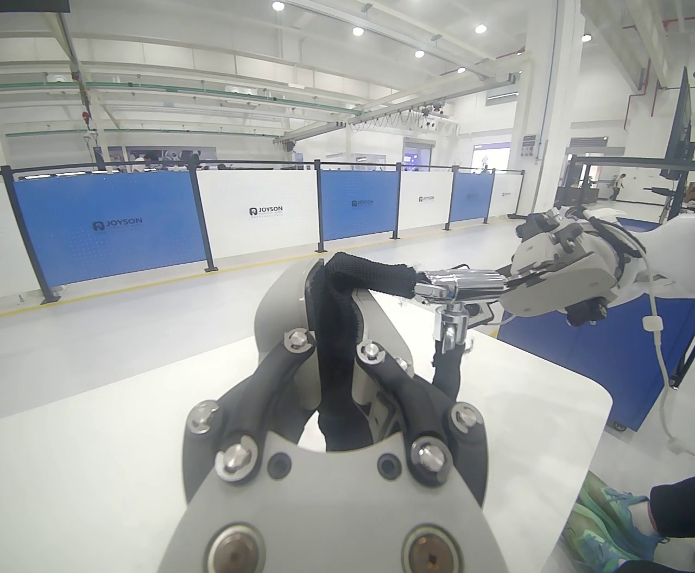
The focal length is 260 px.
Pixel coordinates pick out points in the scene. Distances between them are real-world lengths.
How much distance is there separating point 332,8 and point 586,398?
5.24 metres

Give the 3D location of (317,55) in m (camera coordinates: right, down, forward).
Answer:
(-0.437, -5.182, 5.572)

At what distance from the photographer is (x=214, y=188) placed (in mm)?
2769

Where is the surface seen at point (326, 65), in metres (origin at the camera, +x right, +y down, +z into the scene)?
(-0.249, -5.090, 5.760)

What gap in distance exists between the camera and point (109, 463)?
0.34 meters

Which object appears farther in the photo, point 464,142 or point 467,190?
point 464,142

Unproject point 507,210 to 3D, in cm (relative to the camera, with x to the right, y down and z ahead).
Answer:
(367.7, -164.7, 547.8)

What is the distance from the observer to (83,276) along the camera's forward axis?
2.42m

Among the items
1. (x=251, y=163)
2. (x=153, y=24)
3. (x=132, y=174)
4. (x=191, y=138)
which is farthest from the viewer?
(x=191, y=138)

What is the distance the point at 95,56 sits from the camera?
4257 mm

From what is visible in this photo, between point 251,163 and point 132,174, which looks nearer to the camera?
point 132,174

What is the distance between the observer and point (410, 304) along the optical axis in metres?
0.78

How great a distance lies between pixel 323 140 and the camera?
6739mm

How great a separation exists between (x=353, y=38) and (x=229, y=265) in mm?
5781

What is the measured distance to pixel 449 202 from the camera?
459.3 cm

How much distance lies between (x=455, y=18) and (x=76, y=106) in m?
7.65

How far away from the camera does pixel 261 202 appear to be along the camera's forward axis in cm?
308.5

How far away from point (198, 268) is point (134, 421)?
3.04 meters

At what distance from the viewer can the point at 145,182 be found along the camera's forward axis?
242.9 centimetres

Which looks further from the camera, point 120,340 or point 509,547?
point 120,340

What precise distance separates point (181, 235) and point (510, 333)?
3.05 m

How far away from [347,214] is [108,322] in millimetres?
2941

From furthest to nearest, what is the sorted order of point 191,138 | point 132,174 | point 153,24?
point 191,138 → point 153,24 → point 132,174
